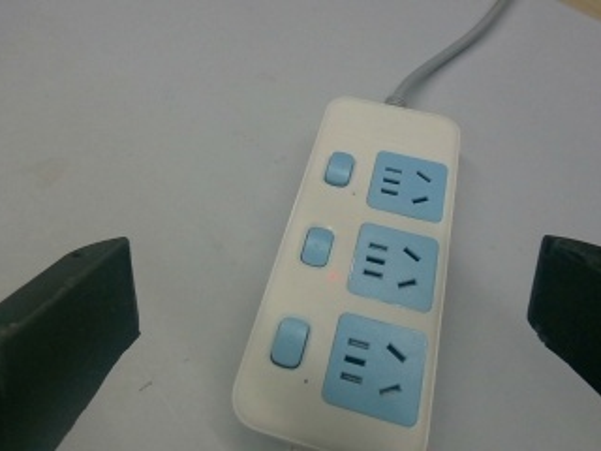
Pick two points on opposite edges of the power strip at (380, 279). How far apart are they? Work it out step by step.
Physical size: about 6.9 cm
Edges: (275, 266), (443, 287)
Apparent size = sqrt((443 - 275)^2 + (287 - 266)^2) = 169 px
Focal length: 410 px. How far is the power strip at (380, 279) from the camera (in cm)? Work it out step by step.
Distance from the camera = focal length * physical size / apparent size = 410 * 6.9 / 169 = 16.7 cm
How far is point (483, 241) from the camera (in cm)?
20.9
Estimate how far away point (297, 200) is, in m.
0.187
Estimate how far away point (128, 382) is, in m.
0.175
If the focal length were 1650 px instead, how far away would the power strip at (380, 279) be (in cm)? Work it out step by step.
Distance from the camera = focal length * physical size / apparent size = 1650 * 6.9 / 169 = 67.4 cm
